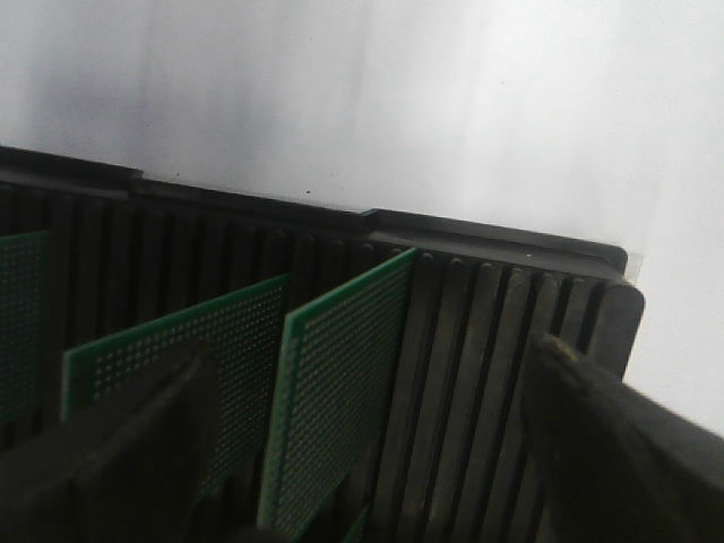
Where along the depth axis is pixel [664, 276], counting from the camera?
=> 204 mm
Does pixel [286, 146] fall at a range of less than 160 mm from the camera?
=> No
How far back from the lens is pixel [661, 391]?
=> 209 mm
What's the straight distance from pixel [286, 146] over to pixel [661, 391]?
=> 167 mm
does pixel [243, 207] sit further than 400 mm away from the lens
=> No
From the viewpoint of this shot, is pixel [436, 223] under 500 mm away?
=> Yes
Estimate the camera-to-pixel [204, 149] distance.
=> 205 mm
